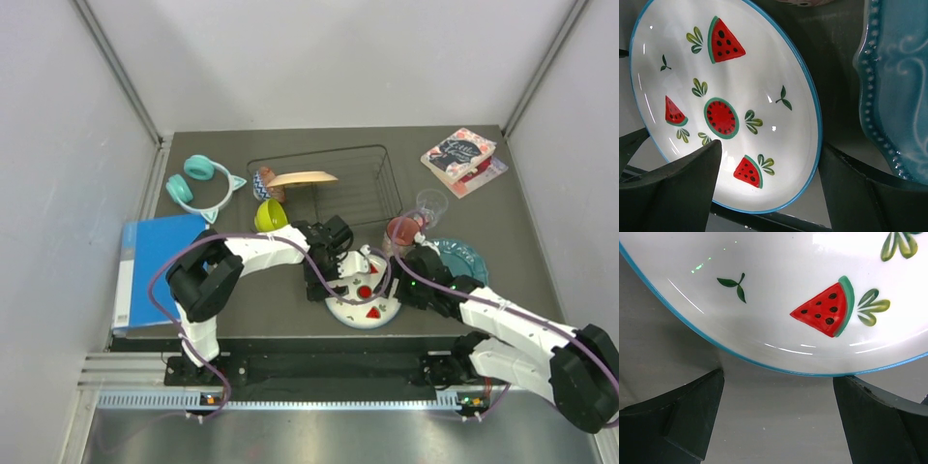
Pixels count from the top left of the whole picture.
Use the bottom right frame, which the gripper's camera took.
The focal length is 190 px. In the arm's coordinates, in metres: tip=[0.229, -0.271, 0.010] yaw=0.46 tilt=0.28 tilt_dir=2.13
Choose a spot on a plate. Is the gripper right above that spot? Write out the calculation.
Plate: pixel (788, 290)
Going straight down, the gripper lands at: (777, 372)
Offset right in the image ≈ 0.007 m
Offset up in the image ≈ 0.068 m
Image right, in the arm's axes = (cos(yaw), sin(yaw)) = (cos(0.46), sin(0.46)) = (0.896, 0.444)
Image up, in the arm's axes = (-sin(yaw), cos(yaw)) = (-0.444, 0.896)
Move = offset right · image right + offset up · image up = 0.007 · (0.896, 0.444) + 0.068 · (-0.444, 0.896) = (-0.024, 0.064) m
Target = tip + move = (0.229, -0.271) + (-0.024, 0.064) = (0.205, -0.207) m
Distance to move = √((-0.024)² + 0.064²) = 0.068 m
Lined up (within 0.02 m)? 0.068 ≥ 0.02, so no
